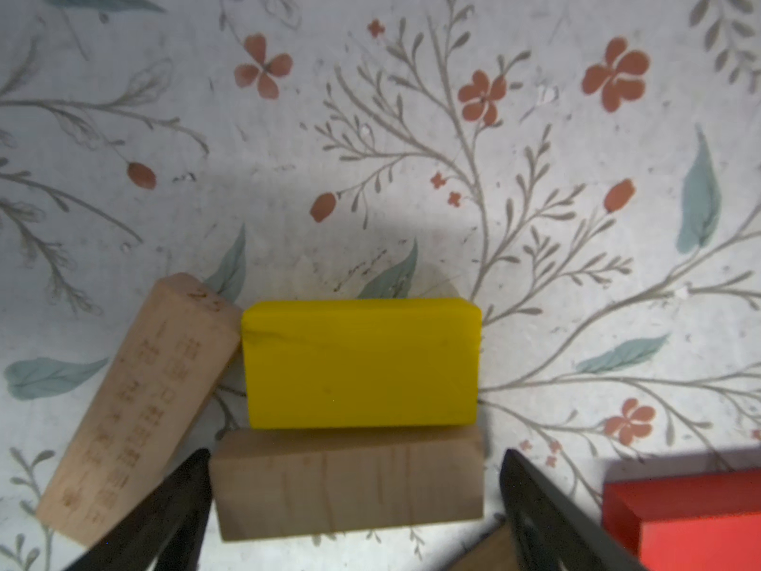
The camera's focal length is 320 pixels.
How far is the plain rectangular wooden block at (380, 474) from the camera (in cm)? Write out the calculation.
Actual size ≈ 7.3 cm
Opposite edges: (212, 486), (484, 467)
Size in pixels = √((484 - 212)² + (486 - 467)²) = 273 px
Depth = focal length · actual size / size in pixels = 320 · 7.3 / 273 = 8.6 cm
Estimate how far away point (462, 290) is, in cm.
9.2
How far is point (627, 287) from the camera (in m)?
0.093
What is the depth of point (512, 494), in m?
0.088
